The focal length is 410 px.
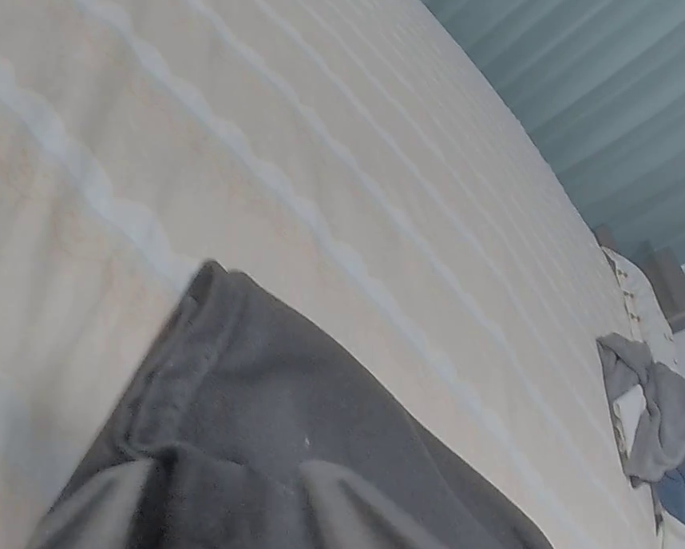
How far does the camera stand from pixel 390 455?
0.16 meters

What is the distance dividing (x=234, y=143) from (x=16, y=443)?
154 mm

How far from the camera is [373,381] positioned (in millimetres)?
168

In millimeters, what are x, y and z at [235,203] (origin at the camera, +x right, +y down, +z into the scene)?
(-45, -30, 169)

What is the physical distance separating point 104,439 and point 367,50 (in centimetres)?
42.8

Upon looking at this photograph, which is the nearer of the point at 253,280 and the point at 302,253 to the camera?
the point at 253,280

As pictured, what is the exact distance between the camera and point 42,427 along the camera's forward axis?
0.08 meters

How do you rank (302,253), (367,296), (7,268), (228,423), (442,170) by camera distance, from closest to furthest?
1. (7,268)
2. (228,423)
3. (302,253)
4. (367,296)
5. (442,170)

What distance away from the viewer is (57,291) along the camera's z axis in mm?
98

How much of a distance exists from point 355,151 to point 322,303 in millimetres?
130

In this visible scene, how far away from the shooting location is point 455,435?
0.753 ft

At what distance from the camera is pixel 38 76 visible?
0.12 metres

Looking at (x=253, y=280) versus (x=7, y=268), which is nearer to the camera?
(x=7, y=268)

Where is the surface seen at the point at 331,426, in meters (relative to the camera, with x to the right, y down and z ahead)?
(-0.002, 0.053, 0.142)

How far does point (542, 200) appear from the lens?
80.0cm

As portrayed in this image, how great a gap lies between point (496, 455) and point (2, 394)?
0.27 meters

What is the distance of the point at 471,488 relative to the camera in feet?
0.65

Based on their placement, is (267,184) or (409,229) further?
(409,229)

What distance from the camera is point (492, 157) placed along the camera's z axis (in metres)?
0.60

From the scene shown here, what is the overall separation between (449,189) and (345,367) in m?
0.27

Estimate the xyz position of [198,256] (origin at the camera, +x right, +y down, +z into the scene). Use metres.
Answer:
(-0.052, -0.007, 0.145)

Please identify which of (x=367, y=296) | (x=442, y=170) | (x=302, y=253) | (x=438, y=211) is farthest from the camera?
(x=442, y=170)

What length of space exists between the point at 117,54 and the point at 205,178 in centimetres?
7.2
